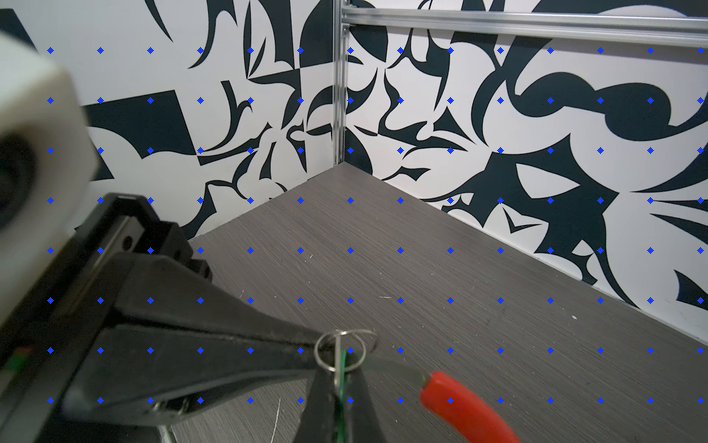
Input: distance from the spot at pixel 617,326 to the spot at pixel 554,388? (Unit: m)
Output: 0.212
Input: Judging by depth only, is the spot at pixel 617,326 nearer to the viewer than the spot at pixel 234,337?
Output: No.
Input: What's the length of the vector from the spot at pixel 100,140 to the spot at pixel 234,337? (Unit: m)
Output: 0.581
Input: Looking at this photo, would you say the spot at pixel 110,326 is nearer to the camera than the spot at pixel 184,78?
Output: Yes.
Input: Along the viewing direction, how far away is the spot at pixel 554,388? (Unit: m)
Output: 0.386
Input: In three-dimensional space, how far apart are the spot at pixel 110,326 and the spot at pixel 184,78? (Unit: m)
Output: 0.594
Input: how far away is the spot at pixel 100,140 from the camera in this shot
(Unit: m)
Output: 0.462
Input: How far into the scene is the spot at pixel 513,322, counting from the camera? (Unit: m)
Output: 0.464
